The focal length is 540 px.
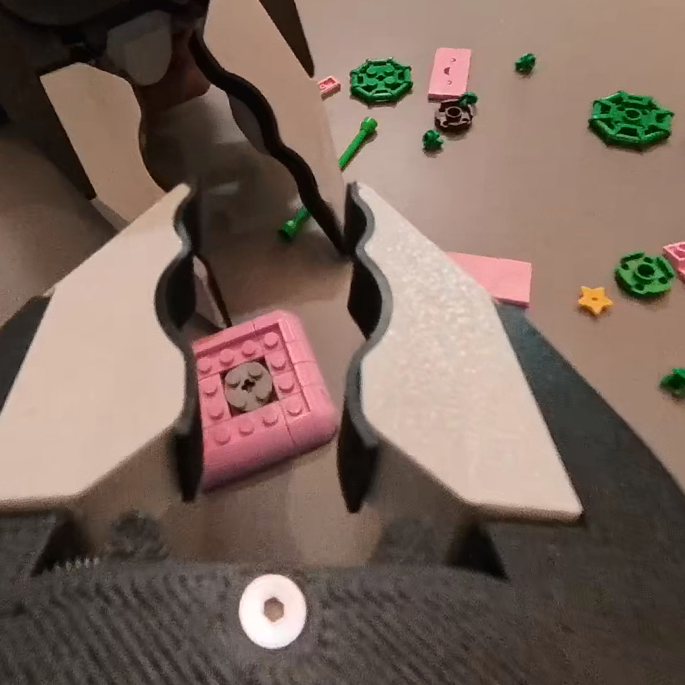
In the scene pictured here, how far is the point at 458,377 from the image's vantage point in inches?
3.30

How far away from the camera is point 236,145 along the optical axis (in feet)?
0.764

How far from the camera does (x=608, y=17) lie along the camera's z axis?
0.248m

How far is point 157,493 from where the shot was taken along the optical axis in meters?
0.073

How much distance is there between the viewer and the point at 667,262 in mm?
193

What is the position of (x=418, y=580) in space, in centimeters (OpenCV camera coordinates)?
(0.6, 2.1, 5.9)

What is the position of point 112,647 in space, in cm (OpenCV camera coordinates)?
(-2.0, 2.6, 5.1)

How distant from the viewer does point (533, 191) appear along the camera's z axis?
21.3 cm

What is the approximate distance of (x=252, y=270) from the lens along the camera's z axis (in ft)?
0.678

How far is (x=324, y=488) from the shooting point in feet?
0.576

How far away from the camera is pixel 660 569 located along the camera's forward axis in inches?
2.66

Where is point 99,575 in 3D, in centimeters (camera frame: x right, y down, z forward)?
(-2.4, 2.1, 5.5)
